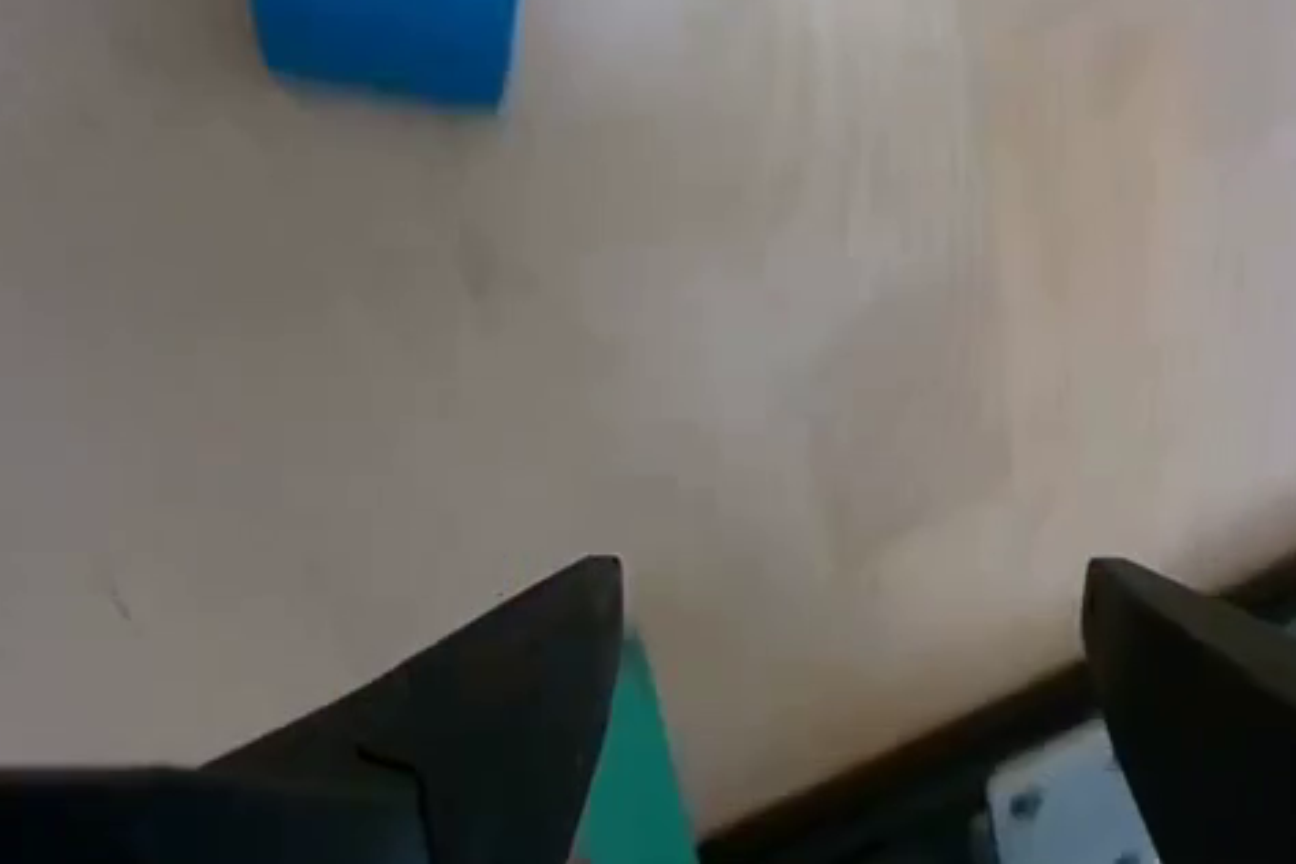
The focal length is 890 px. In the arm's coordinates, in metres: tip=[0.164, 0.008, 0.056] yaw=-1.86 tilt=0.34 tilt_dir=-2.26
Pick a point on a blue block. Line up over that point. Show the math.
Blue block: at (386, 12)
Where the gripper would land: (717, 379)
Error right in the picture ≈ -0.045 m
Error up in the picture ≈ 0.063 m
Picture right, in the arm's axes = (cos(yaw), sin(yaw)) = (cos(-1.86), sin(-1.86)) = (-0.285, -0.958)
Picture up, in the arm's axes = (-sin(yaw), cos(yaw)) = (0.958, -0.285)
Move = error right × picture right + error up × picture up = -0.045 × (-0.285, -0.958) + 0.063 × (0.958, -0.285) = (0.073, 0.025) m
Goal = tip + move = (0.164, 0.008) + (0.073, 0.025) = (0.237, 0.033) m
Length of the move = √(0.073² + 0.025²) = 0.077 m
Lined up before the move (within 0.02 m)? 0.077 ≥ 0.02, so no
